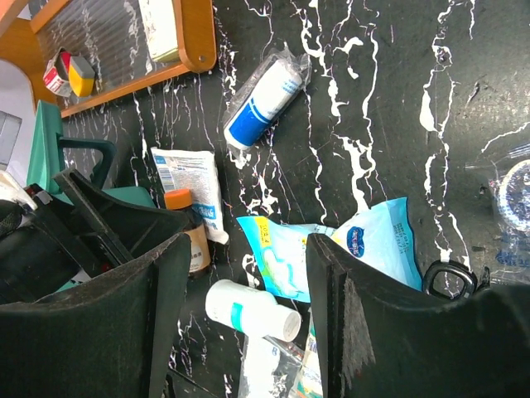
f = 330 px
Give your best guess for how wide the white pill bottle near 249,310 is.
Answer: I'd say 4.3 cm.
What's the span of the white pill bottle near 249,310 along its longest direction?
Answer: Around 10.3 cm, longest side.
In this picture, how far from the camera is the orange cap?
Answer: Maybe 35.3 cm.
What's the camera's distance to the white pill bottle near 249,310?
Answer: Roughly 30.7 cm.
